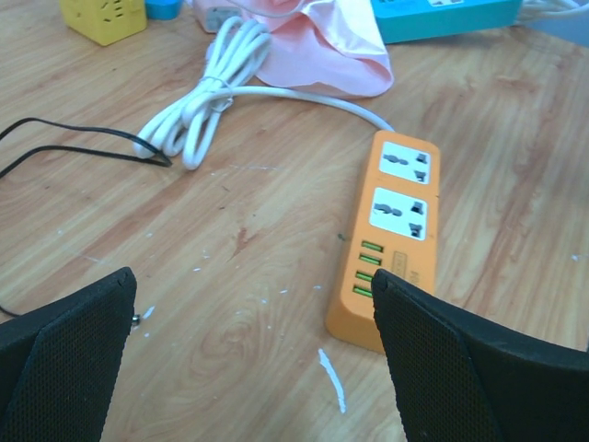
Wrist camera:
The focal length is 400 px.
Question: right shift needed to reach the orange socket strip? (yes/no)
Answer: yes

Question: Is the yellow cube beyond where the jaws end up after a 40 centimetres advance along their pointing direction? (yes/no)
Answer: no

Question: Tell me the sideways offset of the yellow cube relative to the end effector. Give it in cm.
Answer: 15 left

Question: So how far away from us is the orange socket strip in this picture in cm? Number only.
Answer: 23

